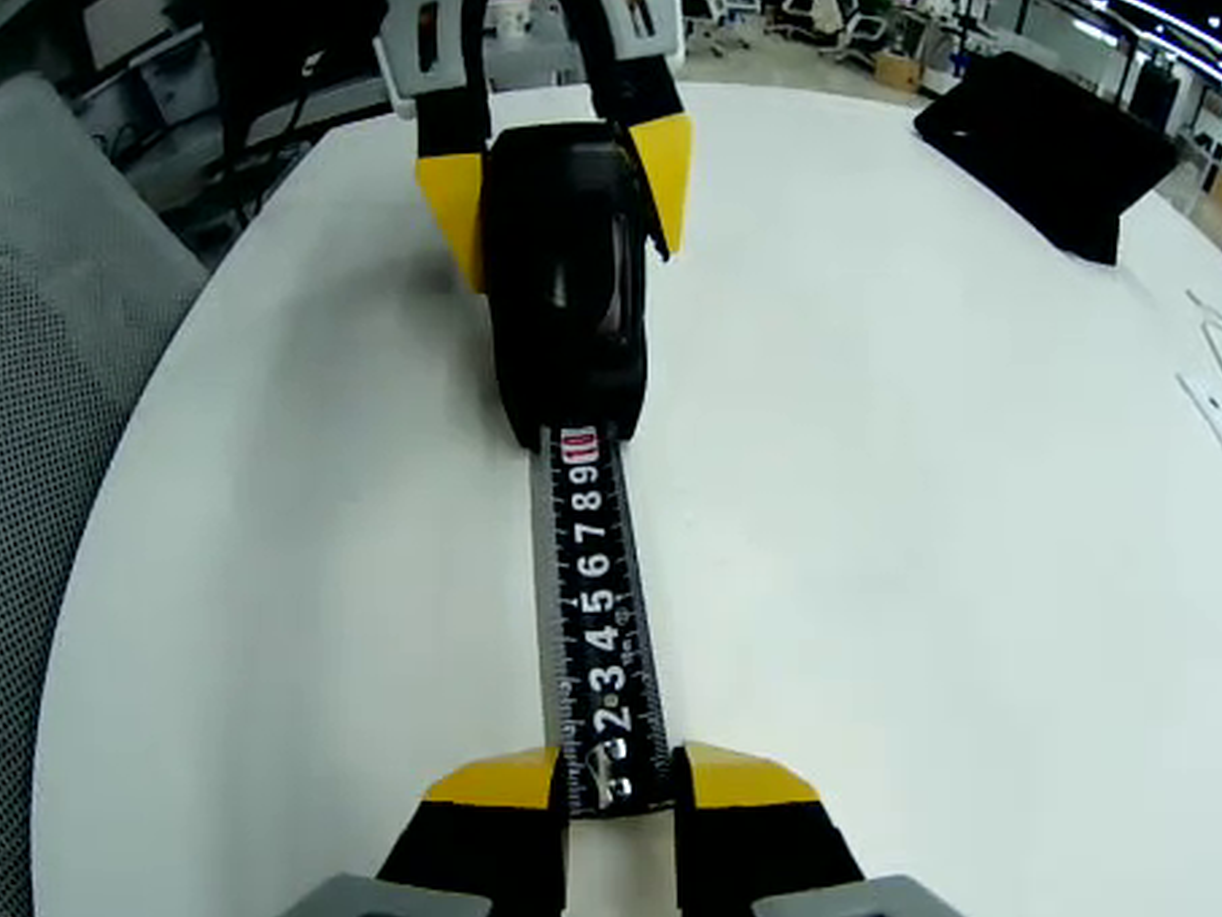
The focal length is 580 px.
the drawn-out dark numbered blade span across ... 0.9 inches
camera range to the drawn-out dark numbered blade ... 5.1 inches
